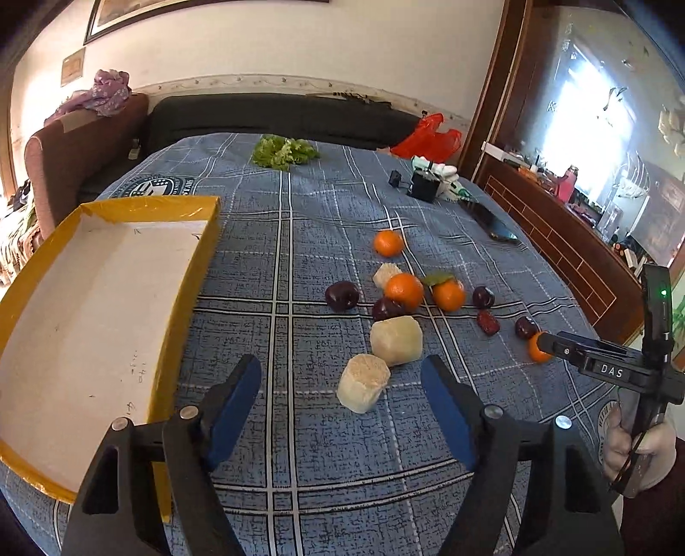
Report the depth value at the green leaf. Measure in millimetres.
Its depth is about 255 mm.
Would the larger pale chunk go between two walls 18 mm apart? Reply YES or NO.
NO
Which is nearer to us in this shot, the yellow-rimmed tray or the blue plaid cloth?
The yellow-rimmed tray is in front.
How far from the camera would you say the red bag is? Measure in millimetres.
It's about 1043 mm away.
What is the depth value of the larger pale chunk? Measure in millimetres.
Depth: 186 mm.
